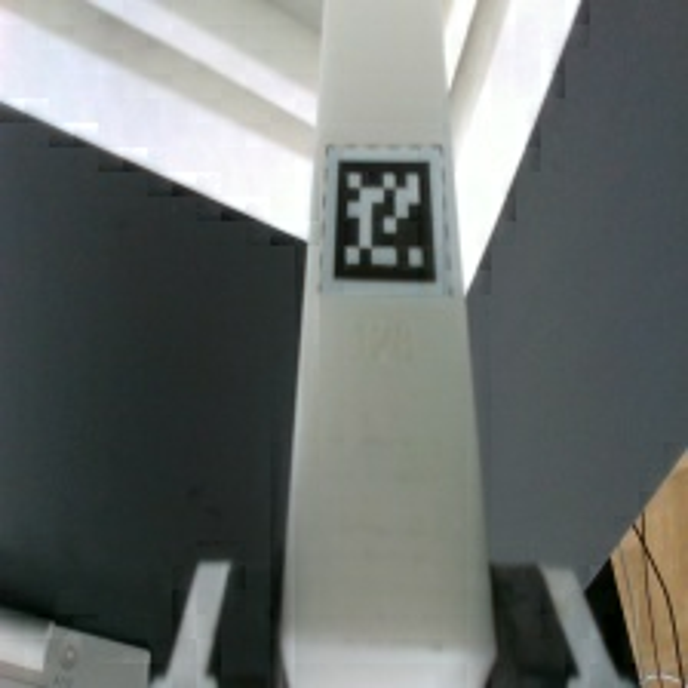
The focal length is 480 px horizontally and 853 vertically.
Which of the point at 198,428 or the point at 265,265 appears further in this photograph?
the point at 198,428

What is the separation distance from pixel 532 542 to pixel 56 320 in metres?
0.283

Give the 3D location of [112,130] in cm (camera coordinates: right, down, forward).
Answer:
(-7.8, -3.9, 16.1)

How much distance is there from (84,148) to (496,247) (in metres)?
0.178

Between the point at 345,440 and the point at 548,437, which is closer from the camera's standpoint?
the point at 345,440

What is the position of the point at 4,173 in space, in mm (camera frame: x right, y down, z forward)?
(-147, -40, 207)

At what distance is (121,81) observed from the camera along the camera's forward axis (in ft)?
0.505

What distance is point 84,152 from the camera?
0.202 meters

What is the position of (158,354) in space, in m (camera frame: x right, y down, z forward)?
(-0.098, 0.005, 0.249)

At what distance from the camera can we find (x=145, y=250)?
8.76 inches

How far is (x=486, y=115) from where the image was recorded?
16.1cm

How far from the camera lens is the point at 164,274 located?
228 millimetres

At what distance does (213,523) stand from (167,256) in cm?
12.2

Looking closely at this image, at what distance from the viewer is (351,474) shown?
77mm

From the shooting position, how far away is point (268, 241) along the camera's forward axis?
0.219 meters

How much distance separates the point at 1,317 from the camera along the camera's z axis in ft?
0.787

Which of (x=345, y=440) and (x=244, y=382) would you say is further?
(x=244, y=382)

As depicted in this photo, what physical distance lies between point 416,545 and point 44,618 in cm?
38.0

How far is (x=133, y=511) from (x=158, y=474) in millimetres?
31

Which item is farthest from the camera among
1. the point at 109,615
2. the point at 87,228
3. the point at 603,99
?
the point at 109,615

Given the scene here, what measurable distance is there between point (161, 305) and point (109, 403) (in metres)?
0.056

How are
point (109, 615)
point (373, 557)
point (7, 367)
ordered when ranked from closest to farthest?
point (373, 557) → point (7, 367) → point (109, 615)

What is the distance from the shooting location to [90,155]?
0.666 ft
